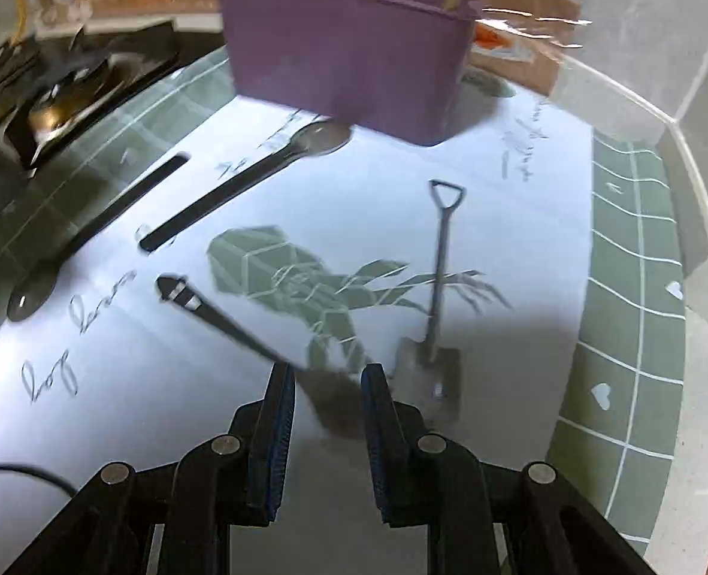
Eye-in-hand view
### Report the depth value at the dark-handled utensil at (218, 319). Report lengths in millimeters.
172 millimeters

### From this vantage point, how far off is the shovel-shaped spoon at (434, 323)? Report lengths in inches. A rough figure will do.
7 inches

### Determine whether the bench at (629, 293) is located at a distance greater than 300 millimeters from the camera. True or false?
false

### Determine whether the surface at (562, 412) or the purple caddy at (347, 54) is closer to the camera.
the surface at (562, 412)

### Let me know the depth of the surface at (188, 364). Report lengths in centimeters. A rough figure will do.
16 centimeters

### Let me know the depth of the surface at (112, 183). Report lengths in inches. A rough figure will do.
8 inches

